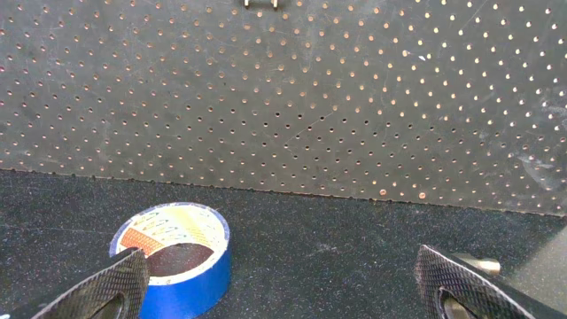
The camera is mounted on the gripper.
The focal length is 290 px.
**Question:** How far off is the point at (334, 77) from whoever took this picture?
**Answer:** 312 millimetres

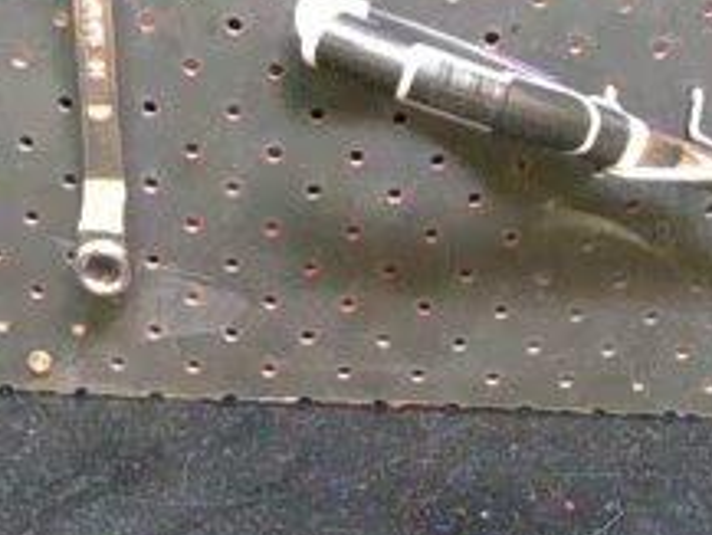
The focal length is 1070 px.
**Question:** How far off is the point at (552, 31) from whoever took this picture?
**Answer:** 327 millimetres

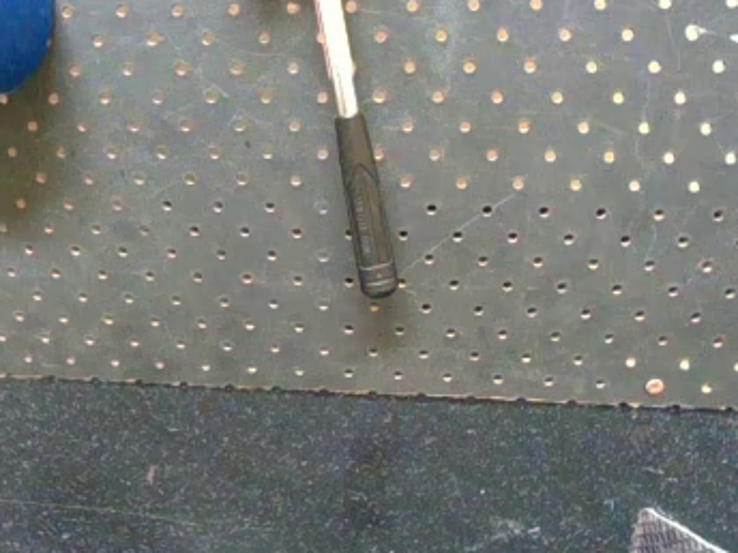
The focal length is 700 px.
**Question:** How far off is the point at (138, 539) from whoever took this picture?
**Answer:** 280 millimetres

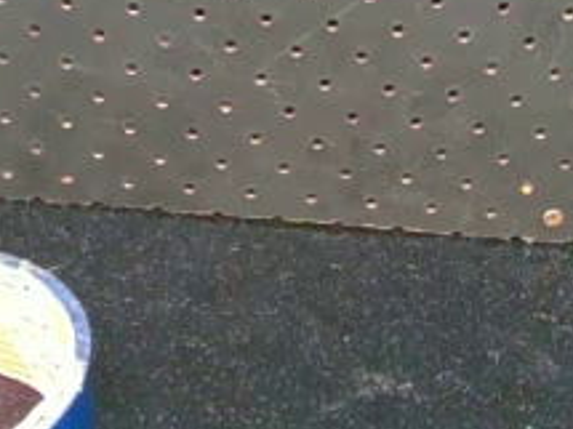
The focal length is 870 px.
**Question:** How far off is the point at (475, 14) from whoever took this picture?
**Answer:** 332 millimetres

